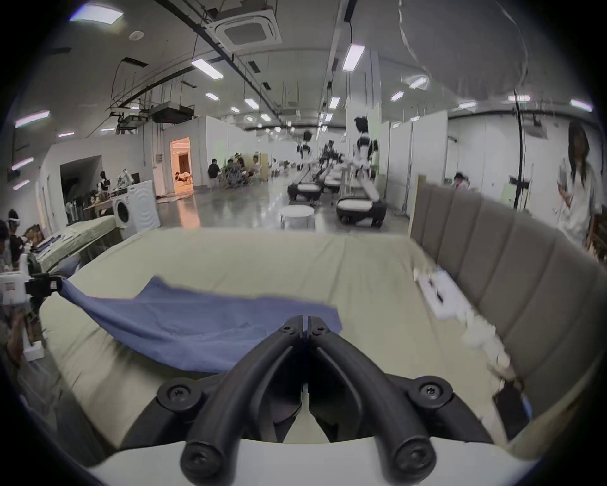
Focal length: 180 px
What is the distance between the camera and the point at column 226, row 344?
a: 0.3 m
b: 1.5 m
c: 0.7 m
a: 0.3 m
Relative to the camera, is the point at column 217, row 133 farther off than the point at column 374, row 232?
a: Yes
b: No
a: Yes
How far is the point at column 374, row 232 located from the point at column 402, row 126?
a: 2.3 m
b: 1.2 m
a: 2.3 m
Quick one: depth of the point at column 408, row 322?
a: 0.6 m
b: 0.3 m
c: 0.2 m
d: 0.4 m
d: 0.4 m
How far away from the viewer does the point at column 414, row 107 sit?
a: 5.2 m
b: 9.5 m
a: 5.2 m
